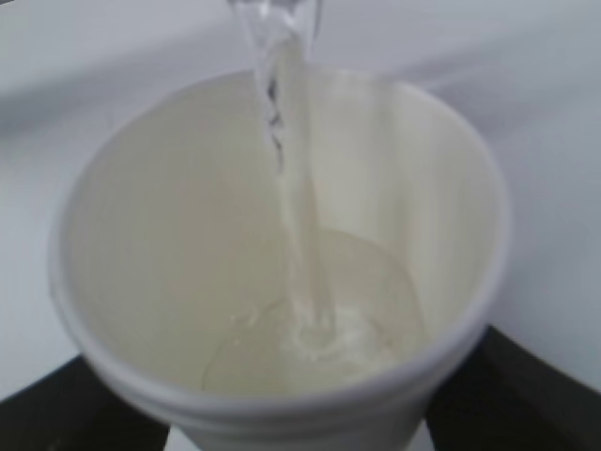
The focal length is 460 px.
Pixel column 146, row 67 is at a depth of 0.404 metres.
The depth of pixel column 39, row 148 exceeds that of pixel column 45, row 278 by 0.086 metres.
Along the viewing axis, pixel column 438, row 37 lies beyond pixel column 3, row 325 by 0.128 metres.
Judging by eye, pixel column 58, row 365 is 0.218 metres from the camera.
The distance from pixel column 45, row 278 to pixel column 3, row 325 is 0.030 metres.
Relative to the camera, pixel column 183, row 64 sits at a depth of 0.397 metres.
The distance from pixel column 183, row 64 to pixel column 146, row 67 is 0.034 metres.
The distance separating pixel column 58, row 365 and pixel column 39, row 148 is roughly 0.188 metres.
